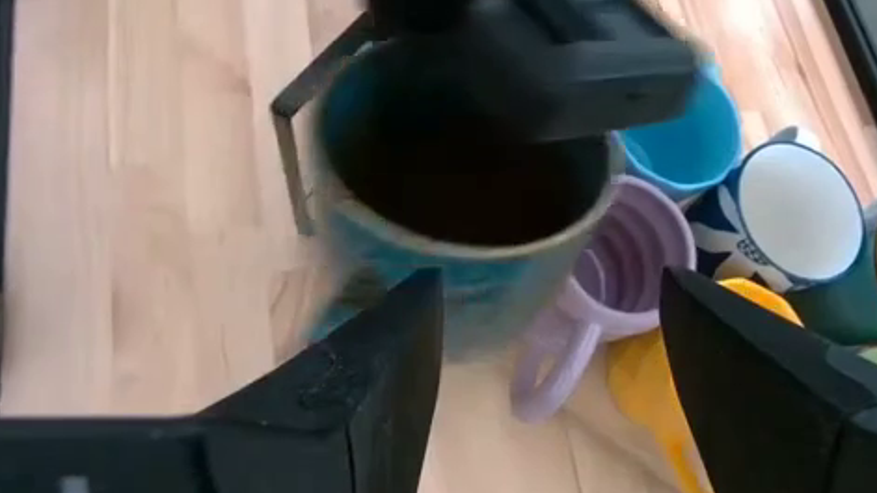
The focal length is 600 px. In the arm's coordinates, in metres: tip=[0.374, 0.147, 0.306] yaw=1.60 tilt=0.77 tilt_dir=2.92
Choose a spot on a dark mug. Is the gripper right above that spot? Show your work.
Dark mug: at (451, 192)
Going straight down, the gripper lands at: (408, 388)
Error right in the image ≈ -0.003 m
Error up in the image ≈ 0.064 m
Image right, in the arm's axes = (cos(yaw), sin(yaw)) = (cos(1.60), sin(1.60)) = (-0.029, 1.000)
Image up, in the arm's axes = (-sin(yaw), cos(yaw)) = (-1.000, -0.029)
Move = error right × image right + error up × image up = -0.003 × (-0.029, 1.000) + 0.064 × (-1.000, -0.029) = (-0.064, -0.005) m
New position = tip + move = (0.374, 0.147) + (-0.064, -0.005) = (0.310, 0.142) m
Distance to move = √((-0.064)² + (-0.005)²) = 0.064 m
Lined up (within 0.02 m)? 0.064 ≥ 0.02, so no
